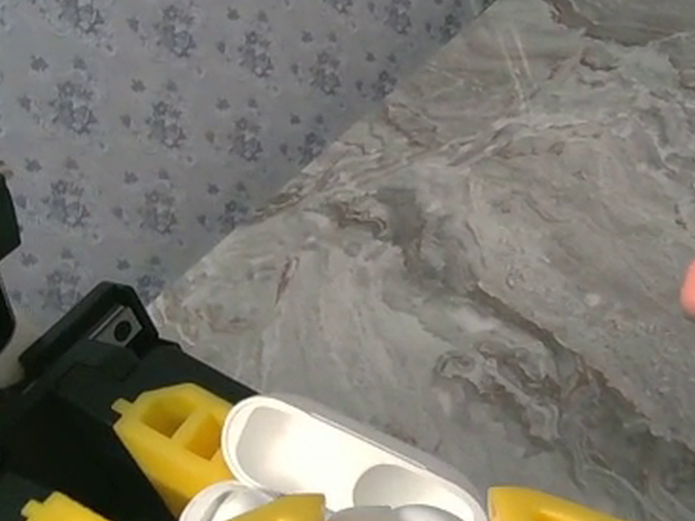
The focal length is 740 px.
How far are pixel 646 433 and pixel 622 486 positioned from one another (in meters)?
0.034

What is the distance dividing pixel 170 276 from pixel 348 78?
289 mm

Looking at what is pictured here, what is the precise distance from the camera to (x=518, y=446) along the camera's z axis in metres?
0.420

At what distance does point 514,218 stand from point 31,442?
430 millimetres

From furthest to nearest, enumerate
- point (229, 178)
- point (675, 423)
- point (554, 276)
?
point (229, 178) > point (554, 276) > point (675, 423)

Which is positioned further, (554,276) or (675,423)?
(554,276)

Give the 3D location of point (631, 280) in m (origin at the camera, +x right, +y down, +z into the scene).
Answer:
(0.184, 0.013, 0.464)

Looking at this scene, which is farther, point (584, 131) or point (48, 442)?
point (584, 131)

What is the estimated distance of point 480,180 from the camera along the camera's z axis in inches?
23.72

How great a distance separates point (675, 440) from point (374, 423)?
0.604 ft

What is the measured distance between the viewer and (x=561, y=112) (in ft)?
2.034

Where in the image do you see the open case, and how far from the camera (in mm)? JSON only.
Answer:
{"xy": [314, 469], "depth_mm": 154}

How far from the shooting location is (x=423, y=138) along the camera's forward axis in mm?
682

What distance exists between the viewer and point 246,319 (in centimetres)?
61.3

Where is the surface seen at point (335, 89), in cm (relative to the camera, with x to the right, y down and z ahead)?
(-1.2, -18.9, 81.4)

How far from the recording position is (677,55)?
0.604m

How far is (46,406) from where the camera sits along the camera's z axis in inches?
7.24

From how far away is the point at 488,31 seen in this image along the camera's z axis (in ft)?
2.543
